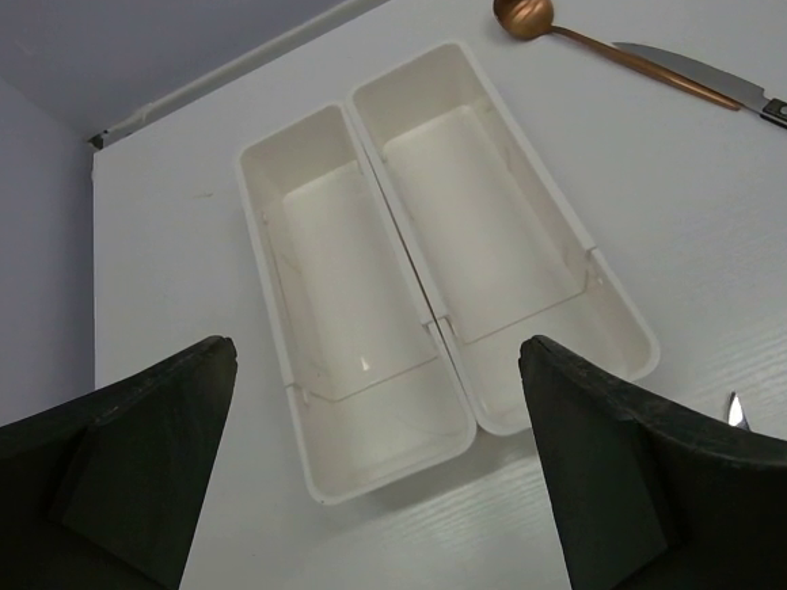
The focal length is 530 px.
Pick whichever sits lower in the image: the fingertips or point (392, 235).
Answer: the fingertips
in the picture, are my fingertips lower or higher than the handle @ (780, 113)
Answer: lower
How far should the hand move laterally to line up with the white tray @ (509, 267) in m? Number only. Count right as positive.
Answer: 0.084
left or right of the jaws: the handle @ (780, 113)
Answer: right
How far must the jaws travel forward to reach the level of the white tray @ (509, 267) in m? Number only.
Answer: 0.153
